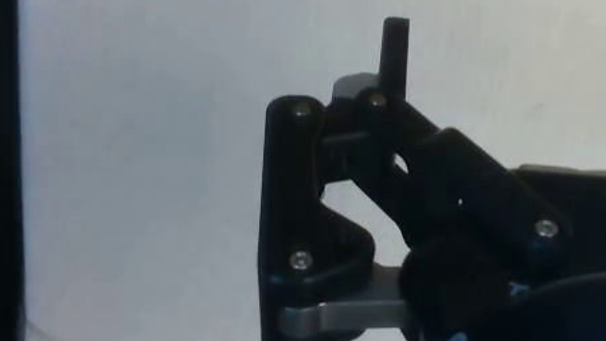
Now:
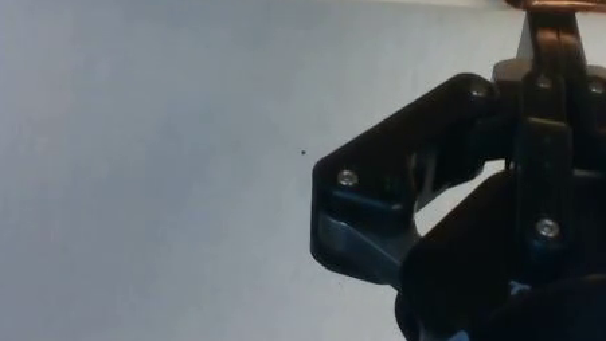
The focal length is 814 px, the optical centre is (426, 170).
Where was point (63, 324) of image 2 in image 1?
[123, 147]
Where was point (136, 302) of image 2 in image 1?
[190, 127]
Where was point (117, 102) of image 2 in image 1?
out of view
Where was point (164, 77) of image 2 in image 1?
out of view
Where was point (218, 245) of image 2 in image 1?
[266, 72]
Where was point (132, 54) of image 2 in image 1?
out of view
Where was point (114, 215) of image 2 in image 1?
[170, 39]
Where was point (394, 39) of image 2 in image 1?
out of view
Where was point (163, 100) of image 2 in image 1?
out of view
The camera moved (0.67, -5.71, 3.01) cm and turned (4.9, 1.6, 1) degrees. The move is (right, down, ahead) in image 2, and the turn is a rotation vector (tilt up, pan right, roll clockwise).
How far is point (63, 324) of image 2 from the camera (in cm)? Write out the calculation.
Same point in image 1: (123, 147)
Lens distortion: small
Without the rotation = (123, 147) rotated by (-4.9, -1.6, -1) degrees = (97, 222)
Shift in y = 222 − 324 = -102 px
Pixels from centre = 222 − 170 = 52 px
Depth = (focal length × move down − pixels from centre × move ahead) ÷ shift = (814 × (-5.71) − 52 × 3.01) ÷ (-102) = (-4647.94 − 156.52) ÷ (-102) = -4804.46 ÷ (-102) = 47.1 cm
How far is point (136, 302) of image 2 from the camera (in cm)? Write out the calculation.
Same point in image 1: (190, 127)
Lens distortion: small
Without the rotation = (190, 127) rotated by (-4.9, -1.6, -1) degrees = (165, 201)
Shift in y = 201 − 302 = -101 px
Pixels from centre = 201 − 170 = 31 px
Depth = (focal length × move down − pixels from centre × move ahead) ÷ shift = (814 × (-5.71) − 31 × 3.01) ÷ (-101) = (-4647.94 − 93.31) ÷ (-101) = -4741.25 ÷ (-101) = 46.9 cm
